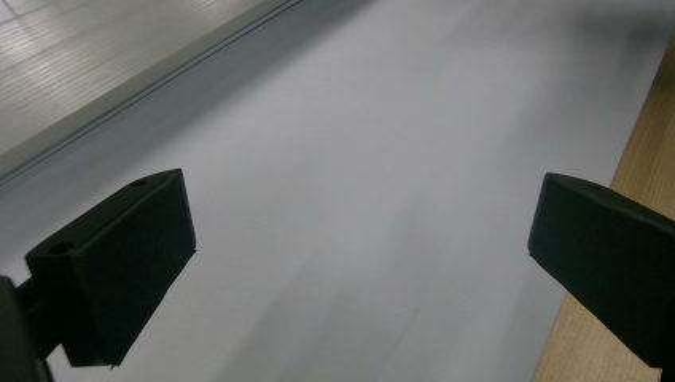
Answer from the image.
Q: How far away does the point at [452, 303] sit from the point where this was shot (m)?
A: 0.137m
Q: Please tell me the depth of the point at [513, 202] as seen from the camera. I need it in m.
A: 0.165m
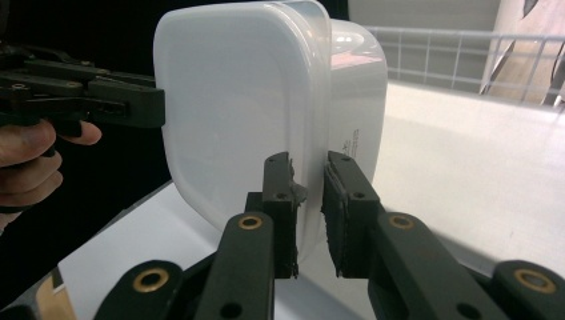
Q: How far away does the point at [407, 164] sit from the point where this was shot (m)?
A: 0.205m
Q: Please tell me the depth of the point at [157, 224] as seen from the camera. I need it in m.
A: 0.490m
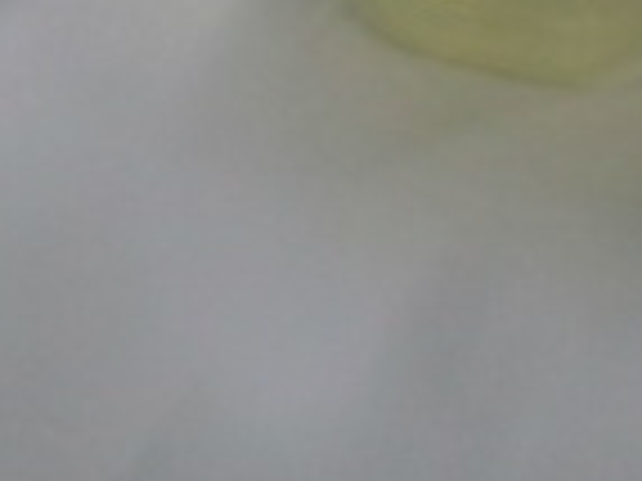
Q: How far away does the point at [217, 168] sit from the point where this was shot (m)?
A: 0.175m
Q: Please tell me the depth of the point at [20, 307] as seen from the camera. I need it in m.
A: 0.155m
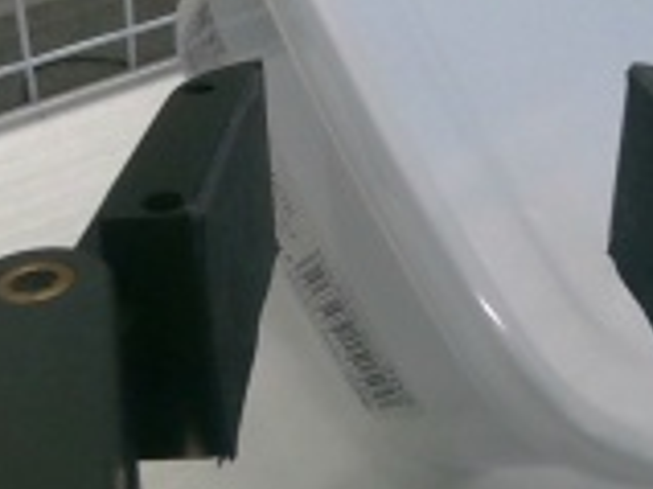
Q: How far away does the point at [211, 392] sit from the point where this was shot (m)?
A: 0.088m
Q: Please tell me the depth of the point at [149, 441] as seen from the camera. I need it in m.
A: 0.090m
